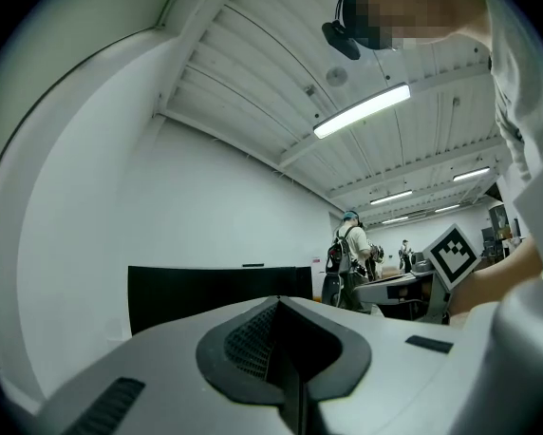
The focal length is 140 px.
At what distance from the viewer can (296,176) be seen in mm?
2751

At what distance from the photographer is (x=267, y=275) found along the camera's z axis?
0.276 metres

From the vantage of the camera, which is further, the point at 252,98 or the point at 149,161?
the point at 252,98

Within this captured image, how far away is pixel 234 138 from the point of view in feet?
6.169

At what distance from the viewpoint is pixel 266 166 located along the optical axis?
2490 millimetres

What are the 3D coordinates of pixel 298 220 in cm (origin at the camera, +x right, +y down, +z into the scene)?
(52.6, 6.3, 275.0)

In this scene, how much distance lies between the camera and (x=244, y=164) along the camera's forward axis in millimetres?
2152

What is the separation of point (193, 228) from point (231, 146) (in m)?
1.368

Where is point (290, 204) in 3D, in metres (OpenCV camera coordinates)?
(0.349, -0.245, 2.688)

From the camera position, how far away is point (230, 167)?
1952mm

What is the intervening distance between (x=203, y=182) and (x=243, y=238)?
0.857 m

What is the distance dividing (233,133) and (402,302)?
2.299 meters

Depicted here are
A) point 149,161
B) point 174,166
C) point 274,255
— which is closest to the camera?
point 149,161

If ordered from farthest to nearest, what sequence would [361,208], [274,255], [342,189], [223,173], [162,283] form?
[361,208]
[342,189]
[274,255]
[223,173]
[162,283]

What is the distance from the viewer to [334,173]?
294.1 cm

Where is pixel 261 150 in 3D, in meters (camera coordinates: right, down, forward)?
(-0.165, -1.081, 2.203)

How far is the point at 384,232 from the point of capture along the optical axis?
4.336 meters

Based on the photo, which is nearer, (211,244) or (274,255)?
(211,244)

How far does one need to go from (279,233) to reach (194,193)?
1392 millimetres

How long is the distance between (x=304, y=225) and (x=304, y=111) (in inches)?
78.74

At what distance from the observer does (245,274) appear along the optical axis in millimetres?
261

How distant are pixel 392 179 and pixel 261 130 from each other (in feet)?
9.682

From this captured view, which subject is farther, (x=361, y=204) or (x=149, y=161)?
(x=361, y=204)
